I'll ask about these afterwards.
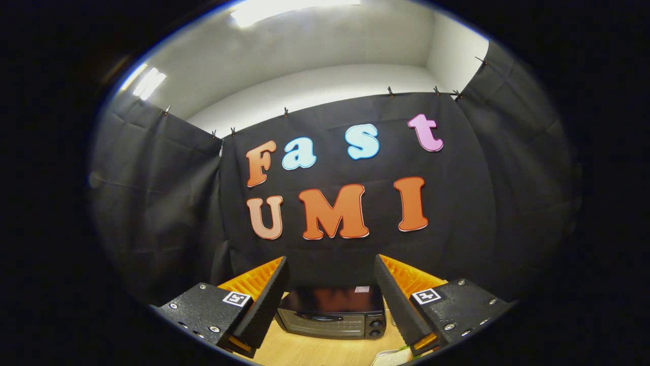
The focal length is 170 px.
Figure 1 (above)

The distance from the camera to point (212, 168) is 100.7 cm.
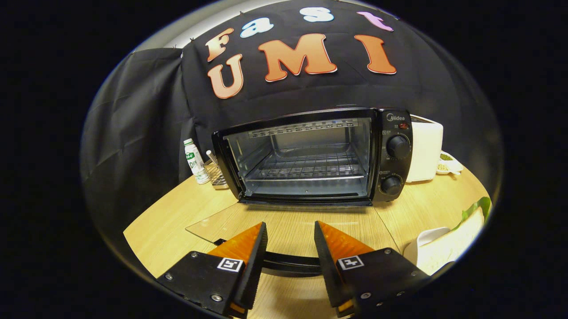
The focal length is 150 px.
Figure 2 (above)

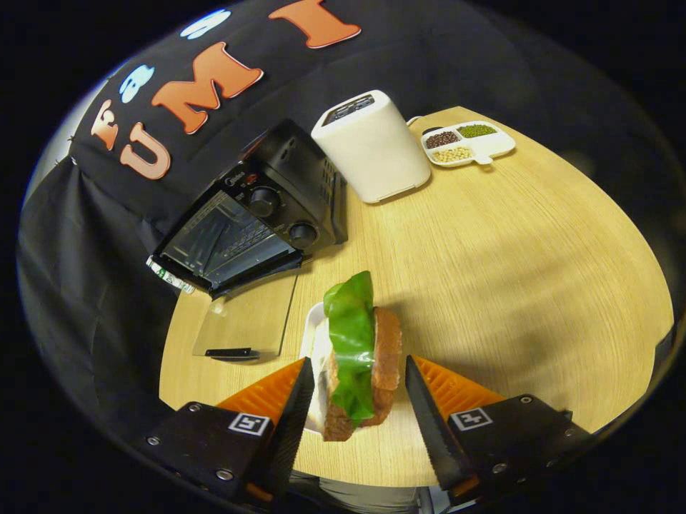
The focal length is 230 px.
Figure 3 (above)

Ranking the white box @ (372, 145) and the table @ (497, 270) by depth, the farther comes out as the white box.
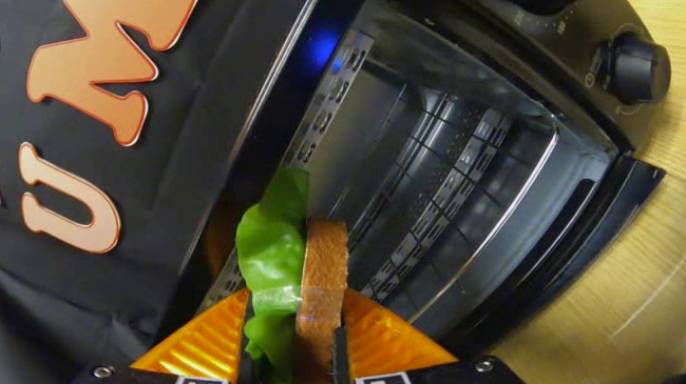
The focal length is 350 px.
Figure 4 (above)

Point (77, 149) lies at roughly 49.7 cm from the camera.
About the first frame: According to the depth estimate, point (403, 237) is 70.0 cm from the camera.
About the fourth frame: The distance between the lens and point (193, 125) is 50.8 cm.
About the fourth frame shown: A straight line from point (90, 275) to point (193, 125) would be 53.7 cm long.
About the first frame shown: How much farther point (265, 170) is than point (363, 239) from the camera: 21.7 cm.
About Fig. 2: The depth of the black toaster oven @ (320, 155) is 38.0 cm.
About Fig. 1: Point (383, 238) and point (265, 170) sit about 79.1 cm from each other.
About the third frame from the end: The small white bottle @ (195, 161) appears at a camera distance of 42.0 cm.
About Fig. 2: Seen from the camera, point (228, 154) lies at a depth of 24.6 cm.
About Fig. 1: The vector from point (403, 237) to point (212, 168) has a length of 134.2 cm.
